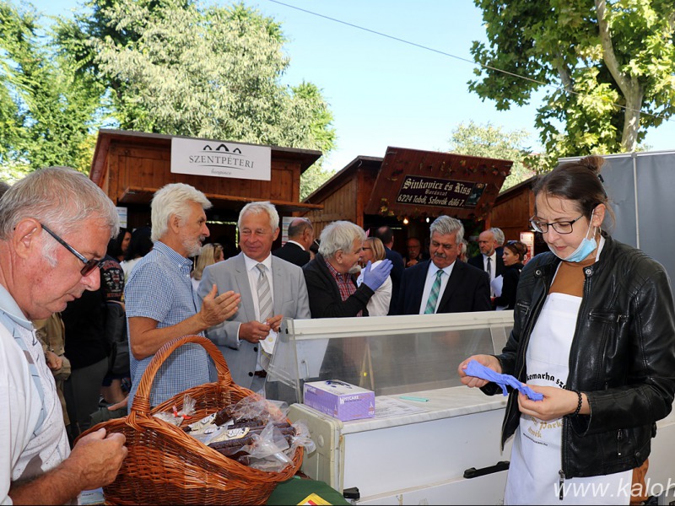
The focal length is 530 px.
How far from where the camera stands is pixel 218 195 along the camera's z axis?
31.2 feet

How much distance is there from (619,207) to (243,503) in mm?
4766

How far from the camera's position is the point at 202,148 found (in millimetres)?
9312

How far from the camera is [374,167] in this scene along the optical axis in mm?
11211

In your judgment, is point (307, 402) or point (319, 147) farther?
point (319, 147)

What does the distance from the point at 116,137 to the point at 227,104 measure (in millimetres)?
15243

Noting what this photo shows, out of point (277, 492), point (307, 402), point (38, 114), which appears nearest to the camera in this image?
point (277, 492)

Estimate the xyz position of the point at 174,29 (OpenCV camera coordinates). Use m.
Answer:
(-7.49, -10.23, 24.25)

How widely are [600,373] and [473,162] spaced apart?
10.4 metres

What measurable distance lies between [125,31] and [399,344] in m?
27.7

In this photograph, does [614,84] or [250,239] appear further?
[614,84]

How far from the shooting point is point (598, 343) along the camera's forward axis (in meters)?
1.79

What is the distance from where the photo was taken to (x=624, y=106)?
1132 centimetres

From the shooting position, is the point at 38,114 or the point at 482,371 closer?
the point at 482,371

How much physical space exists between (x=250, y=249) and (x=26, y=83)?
22360mm

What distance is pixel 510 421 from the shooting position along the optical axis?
2041mm

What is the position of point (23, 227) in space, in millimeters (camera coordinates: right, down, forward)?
(-761, -62, 1280)

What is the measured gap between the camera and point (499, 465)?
2354mm

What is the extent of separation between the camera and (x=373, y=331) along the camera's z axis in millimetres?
2484

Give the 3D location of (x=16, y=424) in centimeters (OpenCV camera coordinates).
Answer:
(-68, 37, 113)

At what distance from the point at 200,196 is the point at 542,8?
11504 millimetres

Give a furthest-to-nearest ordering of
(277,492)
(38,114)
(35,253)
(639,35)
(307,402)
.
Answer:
(38,114), (639,35), (307,402), (277,492), (35,253)

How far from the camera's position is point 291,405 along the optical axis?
226 cm
